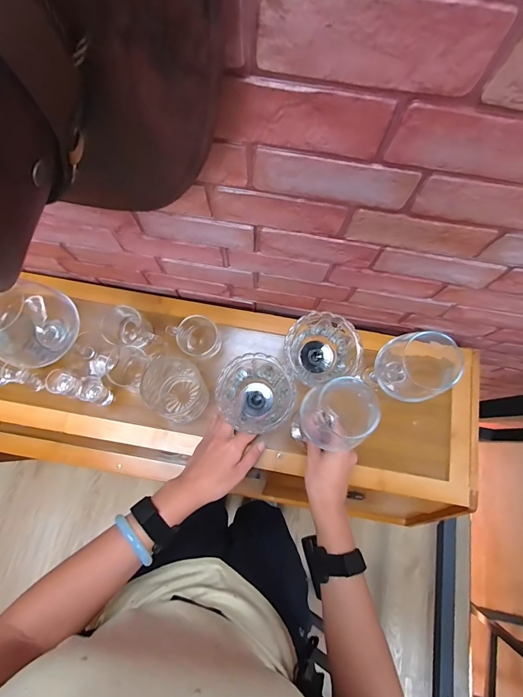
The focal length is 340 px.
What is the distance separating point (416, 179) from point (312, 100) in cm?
9.9

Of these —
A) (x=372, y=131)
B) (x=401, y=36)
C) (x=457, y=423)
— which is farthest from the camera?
(x=457, y=423)

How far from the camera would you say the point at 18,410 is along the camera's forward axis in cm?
48.6

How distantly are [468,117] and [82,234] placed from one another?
0.407 metres

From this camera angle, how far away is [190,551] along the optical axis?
0.446m

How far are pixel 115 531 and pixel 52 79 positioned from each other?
1.279 ft

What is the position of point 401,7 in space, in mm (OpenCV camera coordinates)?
(65, -159, 159)

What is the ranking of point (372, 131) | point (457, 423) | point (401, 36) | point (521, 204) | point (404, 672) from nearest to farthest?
1. point (401, 36)
2. point (372, 131)
3. point (521, 204)
4. point (457, 423)
5. point (404, 672)

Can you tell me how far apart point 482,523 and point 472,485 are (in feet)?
4.074

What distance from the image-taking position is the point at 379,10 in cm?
16.2

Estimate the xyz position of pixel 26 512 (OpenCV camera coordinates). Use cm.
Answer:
(-80.3, 55.9, 116.5)

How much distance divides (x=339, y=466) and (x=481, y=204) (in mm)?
304

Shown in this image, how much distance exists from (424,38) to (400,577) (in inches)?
57.19

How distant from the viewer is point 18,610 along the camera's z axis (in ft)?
1.002

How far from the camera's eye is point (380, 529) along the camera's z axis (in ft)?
4.056

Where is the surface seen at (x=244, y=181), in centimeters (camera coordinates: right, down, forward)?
(-1.4, -13.9, 28.4)

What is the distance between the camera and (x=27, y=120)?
0.158 meters

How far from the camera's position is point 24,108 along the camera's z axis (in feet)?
0.507

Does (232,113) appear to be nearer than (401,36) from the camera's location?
No

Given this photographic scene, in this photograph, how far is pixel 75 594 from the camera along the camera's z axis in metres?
0.325

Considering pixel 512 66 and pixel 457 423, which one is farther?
pixel 457 423

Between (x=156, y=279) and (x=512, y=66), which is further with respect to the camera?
(x=156, y=279)

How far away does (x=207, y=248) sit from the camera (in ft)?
1.330
